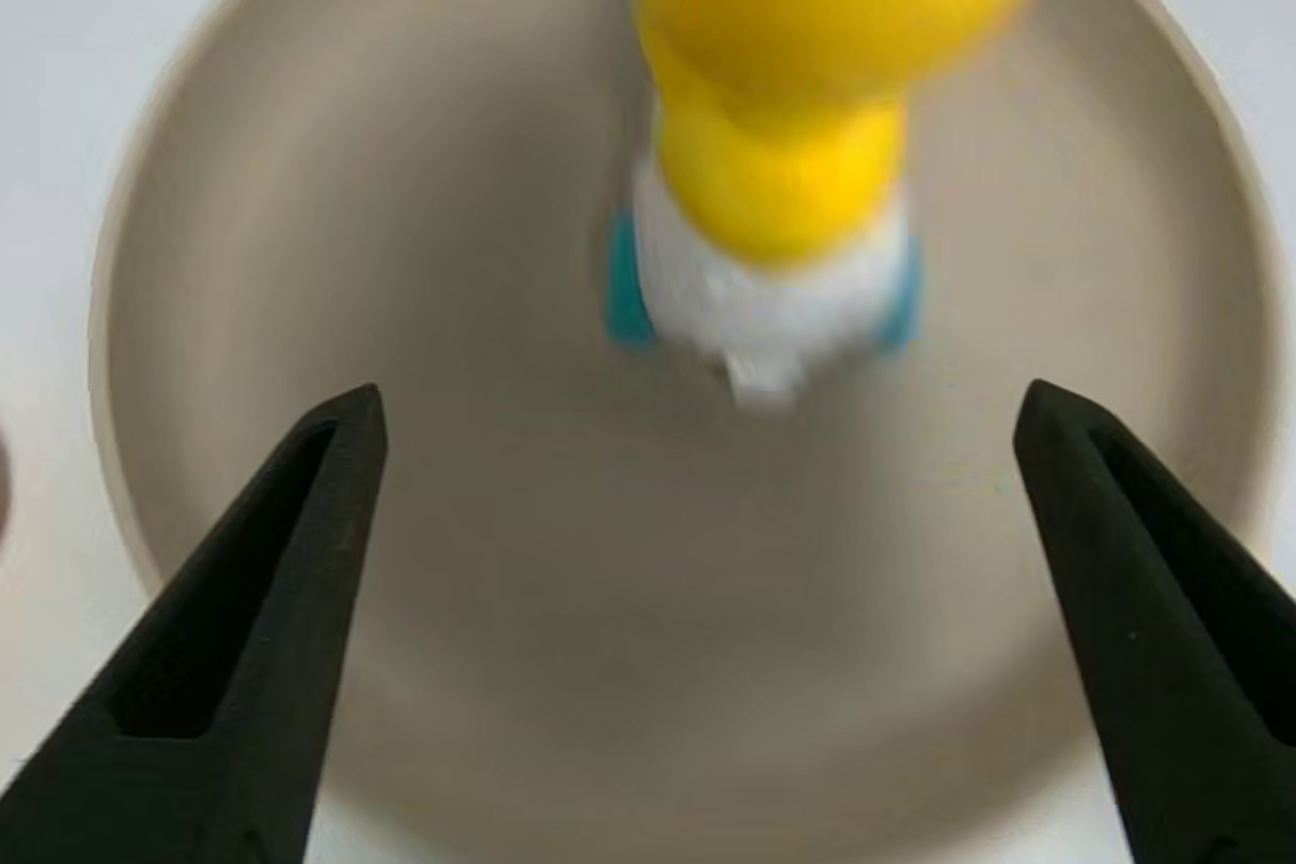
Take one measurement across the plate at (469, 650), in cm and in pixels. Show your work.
Real span ≈ 22.0 cm
Edges: (92, 345), (1276, 459)
Apparent span = √((1276 - 92)² + (459 - 345)²) = 1189 px
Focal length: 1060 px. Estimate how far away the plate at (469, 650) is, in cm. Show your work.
Distance from the camera = focal length · real span / apparent span = 1060 · 22.0 / 1189 = 19.6 cm
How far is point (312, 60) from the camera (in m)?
0.229
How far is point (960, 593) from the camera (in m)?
0.211
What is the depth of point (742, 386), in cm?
21.1
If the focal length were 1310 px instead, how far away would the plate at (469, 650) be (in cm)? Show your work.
Distance from the camera = focal length · real span / apparent span = 1310 · 22.0 / 1189 = 24.2 cm
